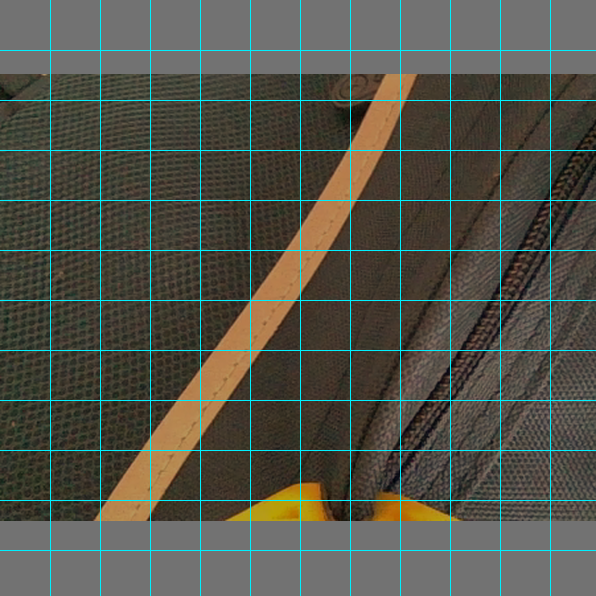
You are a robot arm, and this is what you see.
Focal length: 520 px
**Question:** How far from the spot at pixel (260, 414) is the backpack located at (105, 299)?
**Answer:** about 5.5 cm

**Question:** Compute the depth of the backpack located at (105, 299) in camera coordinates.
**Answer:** about 14.0 cm

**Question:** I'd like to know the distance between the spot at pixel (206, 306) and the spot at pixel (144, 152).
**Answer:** about 5.3 cm

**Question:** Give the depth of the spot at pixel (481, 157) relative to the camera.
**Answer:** about 9.1 cm

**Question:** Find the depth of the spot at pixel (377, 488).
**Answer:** about 7.5 cm

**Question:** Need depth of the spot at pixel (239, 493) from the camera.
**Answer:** about 11.1 cm

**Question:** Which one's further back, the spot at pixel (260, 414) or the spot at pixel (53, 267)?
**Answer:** the spot at pixel (53, 267)

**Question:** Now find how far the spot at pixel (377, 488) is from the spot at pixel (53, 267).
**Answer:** about 11.2 cm

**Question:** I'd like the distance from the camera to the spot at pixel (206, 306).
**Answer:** about 13.7 cm

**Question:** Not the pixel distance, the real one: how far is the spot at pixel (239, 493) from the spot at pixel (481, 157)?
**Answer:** about 8.4 cm

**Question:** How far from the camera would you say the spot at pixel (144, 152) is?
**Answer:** about 15.6 cm

